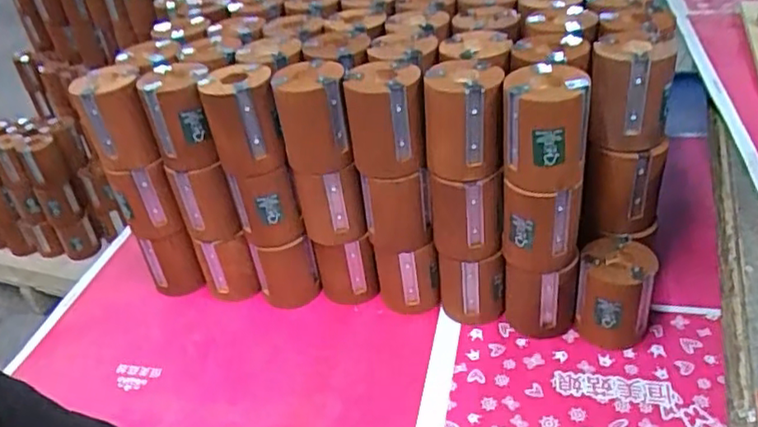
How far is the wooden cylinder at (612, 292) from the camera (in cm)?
70.4
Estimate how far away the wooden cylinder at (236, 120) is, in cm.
70.4
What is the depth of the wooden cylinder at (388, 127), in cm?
66.9
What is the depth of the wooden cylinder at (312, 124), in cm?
69.3
